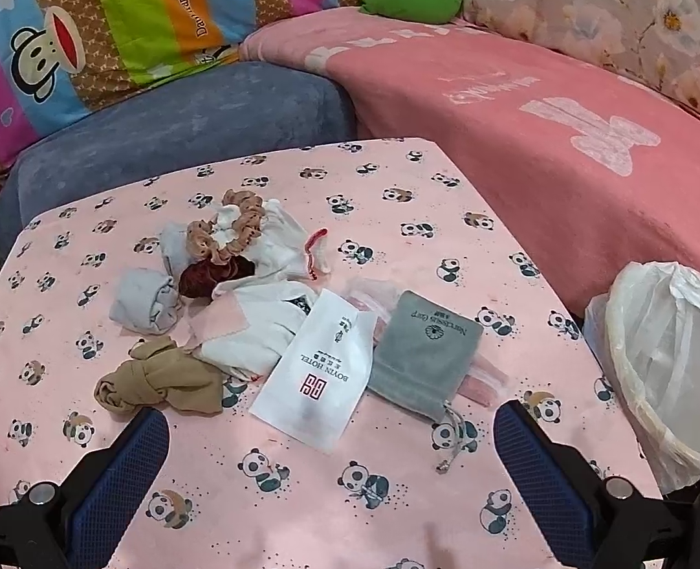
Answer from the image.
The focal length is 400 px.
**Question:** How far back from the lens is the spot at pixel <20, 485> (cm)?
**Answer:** 21.7

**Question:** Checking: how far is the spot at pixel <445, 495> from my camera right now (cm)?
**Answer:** 23.5

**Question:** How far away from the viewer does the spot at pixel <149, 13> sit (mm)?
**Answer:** 688

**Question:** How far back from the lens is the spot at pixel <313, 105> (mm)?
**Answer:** 770

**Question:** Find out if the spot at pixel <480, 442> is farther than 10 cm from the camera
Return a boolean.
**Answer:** true

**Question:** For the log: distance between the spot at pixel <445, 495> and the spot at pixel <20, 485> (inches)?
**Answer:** 13.5

